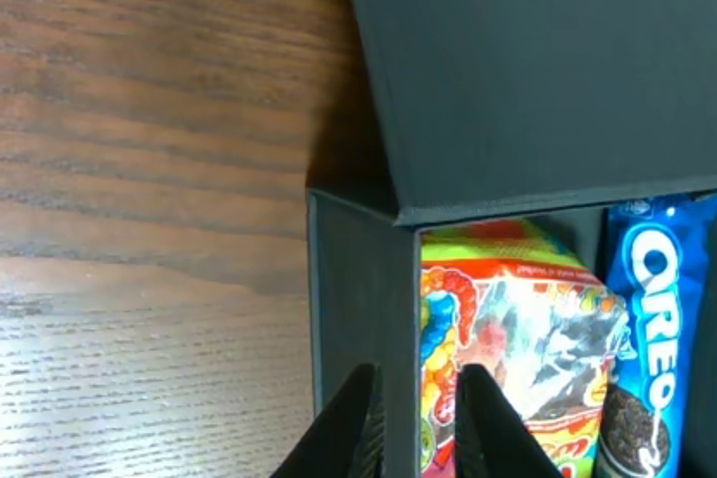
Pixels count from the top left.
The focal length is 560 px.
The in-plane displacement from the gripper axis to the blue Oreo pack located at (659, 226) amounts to 115 mm to the right and 57 mm down.
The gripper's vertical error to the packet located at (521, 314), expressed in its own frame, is 72 mm down.
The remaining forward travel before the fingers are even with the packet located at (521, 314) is 112 mm.
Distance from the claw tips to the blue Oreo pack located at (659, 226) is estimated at 204 mm.
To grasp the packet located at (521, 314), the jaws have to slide right.
